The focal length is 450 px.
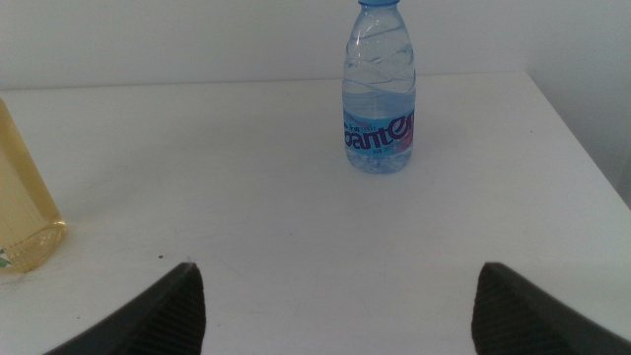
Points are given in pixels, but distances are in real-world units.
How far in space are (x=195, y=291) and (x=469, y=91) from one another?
1.681 ft

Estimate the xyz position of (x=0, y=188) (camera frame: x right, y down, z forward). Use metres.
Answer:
(-0.224, 0.008, 0.317)

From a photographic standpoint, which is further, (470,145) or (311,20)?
(311,20)

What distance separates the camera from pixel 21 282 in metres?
0.336

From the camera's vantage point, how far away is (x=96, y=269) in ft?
1.126

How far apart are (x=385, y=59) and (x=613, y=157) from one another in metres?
0.476

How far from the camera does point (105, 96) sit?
609 millimetres

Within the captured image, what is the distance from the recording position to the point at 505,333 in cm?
10.1

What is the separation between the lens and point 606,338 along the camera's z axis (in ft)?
0.259

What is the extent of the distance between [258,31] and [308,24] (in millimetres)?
66

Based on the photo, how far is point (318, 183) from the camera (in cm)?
41.6

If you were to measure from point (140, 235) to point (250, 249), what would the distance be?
0.098m

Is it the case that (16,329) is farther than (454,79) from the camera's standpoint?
No

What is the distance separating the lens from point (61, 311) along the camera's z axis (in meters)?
0.311

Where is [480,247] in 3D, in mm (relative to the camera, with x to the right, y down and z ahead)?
(122, 52, 332)

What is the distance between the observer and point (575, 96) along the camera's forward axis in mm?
595

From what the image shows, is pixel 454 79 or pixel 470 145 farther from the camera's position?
pixel 454 79
